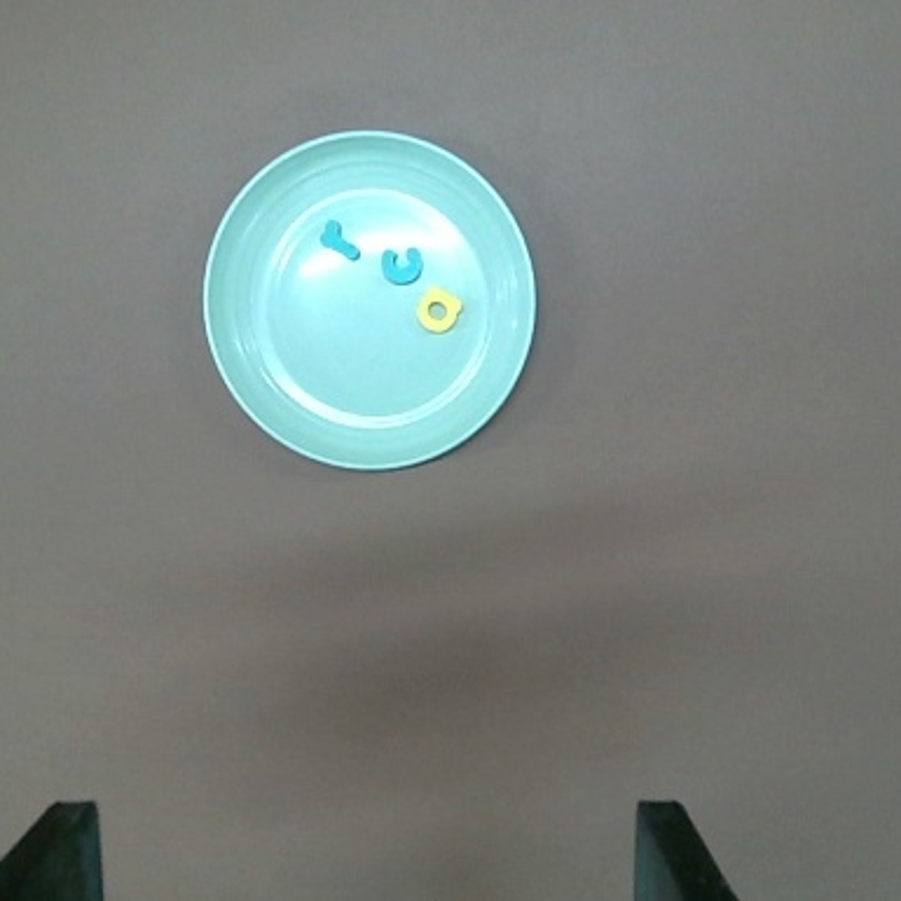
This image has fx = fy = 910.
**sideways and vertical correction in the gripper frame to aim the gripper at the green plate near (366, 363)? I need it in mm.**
left by 29 mm, then up by 98 mm

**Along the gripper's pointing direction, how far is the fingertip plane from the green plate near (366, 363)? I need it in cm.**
40.6 cm

